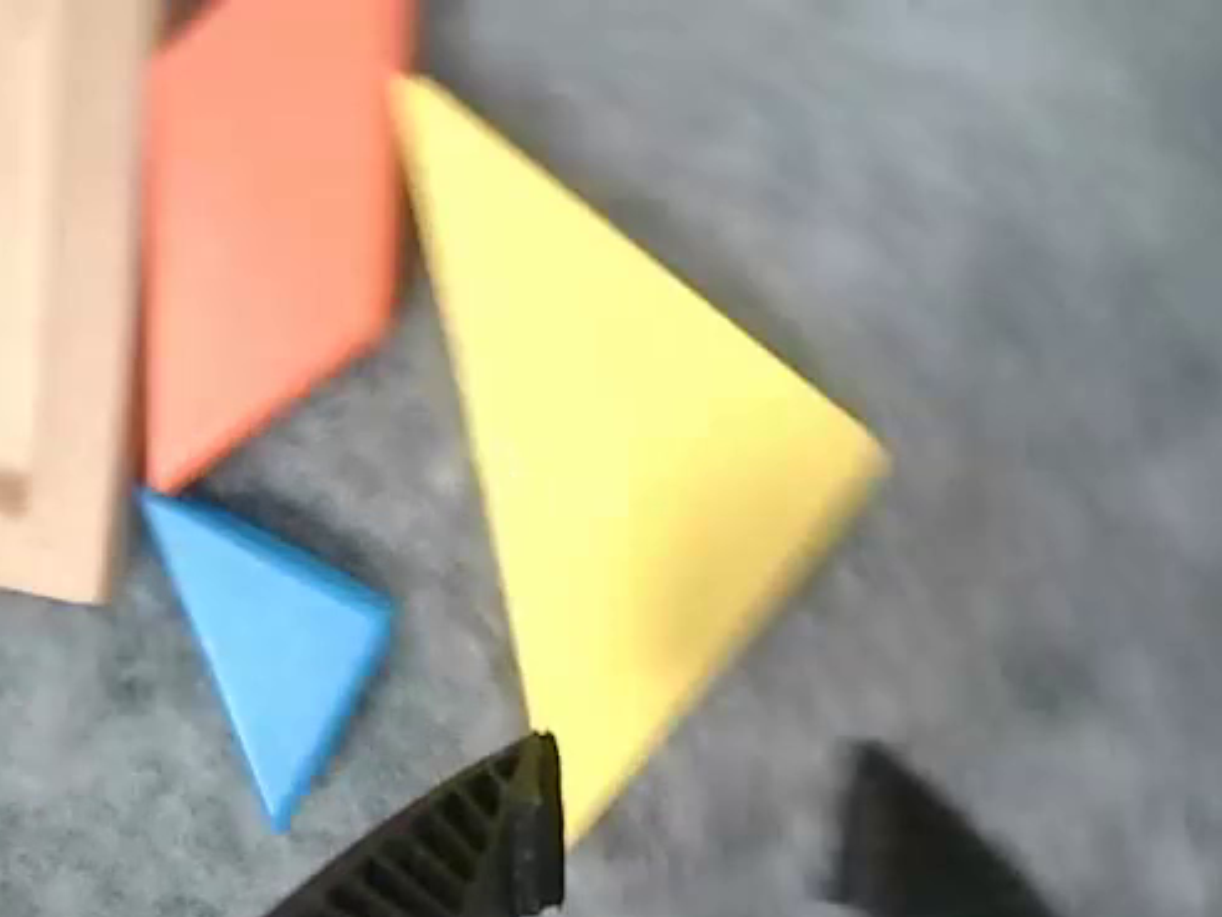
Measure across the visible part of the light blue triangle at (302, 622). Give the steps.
True size ≈ 2.4 cm
Endpoints: (206, 663), (378, 591)
Size in pixels = √((378 − 206)² + (663 − 591)²) = 186 px
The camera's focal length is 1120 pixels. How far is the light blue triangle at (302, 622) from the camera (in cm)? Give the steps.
Distance = focal length × true size ÷ size in pixels = 1120 × 2.4 ÷ 186 = 14.5 cm
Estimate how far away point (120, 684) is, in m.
0.157
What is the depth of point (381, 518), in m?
0.151
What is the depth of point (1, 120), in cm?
13.4
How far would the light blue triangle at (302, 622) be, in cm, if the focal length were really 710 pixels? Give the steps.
Distance = focal length × true size ÷ size in pixels = 710 × 2.4 ÷ 186 = 9.2 cm
